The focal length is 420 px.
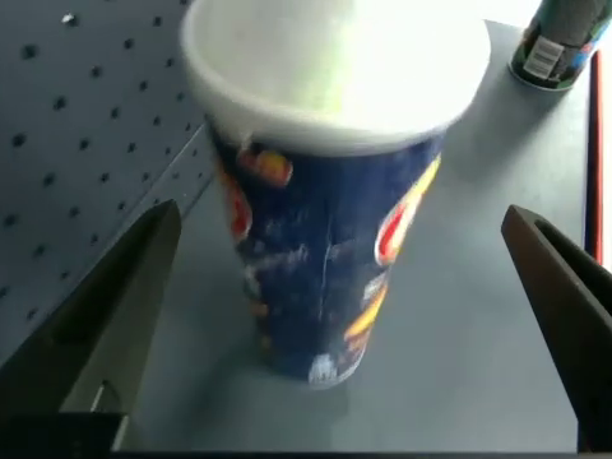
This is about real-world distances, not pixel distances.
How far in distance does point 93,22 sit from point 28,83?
0.045 m

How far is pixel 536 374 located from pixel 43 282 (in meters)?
0.284

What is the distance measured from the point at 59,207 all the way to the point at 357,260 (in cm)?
16.6

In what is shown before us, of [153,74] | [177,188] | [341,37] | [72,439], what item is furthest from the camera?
[177,188]

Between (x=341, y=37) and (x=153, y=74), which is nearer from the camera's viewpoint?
(x=341, y=37)

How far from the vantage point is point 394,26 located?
95 mm

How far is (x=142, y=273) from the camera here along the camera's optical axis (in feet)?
0.324

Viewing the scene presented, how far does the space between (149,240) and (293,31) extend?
61 mm

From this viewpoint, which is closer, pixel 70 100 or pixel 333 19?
pixel 333 19

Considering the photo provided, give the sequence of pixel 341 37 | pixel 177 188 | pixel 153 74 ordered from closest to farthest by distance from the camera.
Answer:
pixel 341 37, pixel 153 74, pixel 177 188

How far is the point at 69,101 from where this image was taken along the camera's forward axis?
7.95 inches

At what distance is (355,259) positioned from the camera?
131 mm

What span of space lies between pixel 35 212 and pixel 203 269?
117 mm

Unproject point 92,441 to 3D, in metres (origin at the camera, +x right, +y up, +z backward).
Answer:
(-0.031, -0.031, -0.060)

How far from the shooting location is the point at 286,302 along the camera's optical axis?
15.9 centimetres

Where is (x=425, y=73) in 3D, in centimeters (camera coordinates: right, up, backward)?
(2.6, 3.4, -9.1)

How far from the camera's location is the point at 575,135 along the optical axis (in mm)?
368

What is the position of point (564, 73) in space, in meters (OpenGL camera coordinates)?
(0.243, 0.147, -0.392)

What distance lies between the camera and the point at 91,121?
218mm

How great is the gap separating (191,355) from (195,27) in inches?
8.32

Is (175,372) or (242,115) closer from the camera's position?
(242,115)

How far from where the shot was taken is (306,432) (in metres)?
0.236

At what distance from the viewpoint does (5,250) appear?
196 millimetres
